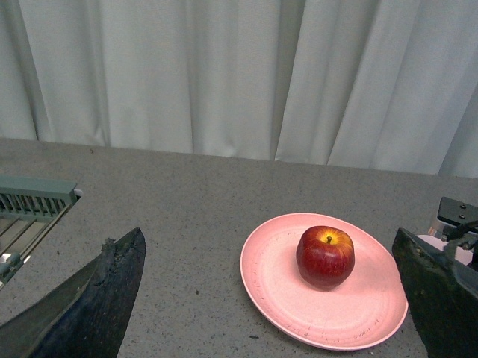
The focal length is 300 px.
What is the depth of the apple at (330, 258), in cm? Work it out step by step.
Real span ≈ 7.3 cm
Opposite edges: (296, 258), (354, 258)
Span in pixels = 354 - 296 = 58 px
Depth = focal length · real span / span in pixels = 300 · 7.3 / 58 = 37.8 cm
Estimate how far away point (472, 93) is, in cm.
62.2
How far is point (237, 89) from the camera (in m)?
0.636
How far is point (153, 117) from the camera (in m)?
0.692
